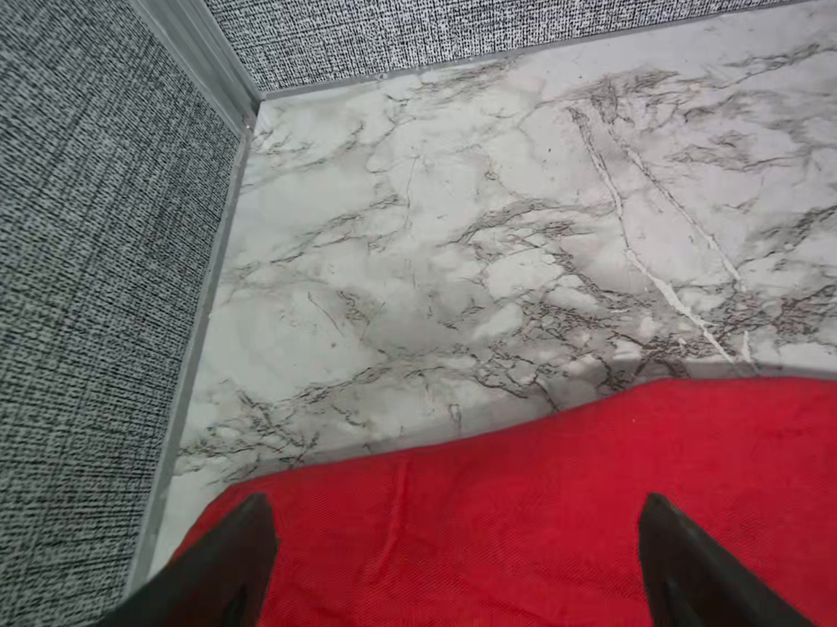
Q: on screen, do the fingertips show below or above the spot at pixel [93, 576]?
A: above
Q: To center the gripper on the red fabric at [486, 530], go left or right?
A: right
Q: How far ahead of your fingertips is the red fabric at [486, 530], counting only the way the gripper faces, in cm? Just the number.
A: 6.5
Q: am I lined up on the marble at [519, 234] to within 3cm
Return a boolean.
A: false
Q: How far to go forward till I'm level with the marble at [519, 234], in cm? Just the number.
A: 23.1
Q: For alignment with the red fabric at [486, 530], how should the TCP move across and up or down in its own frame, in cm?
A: right: 2.1, down: 10.7
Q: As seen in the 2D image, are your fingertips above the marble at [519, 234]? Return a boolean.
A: false
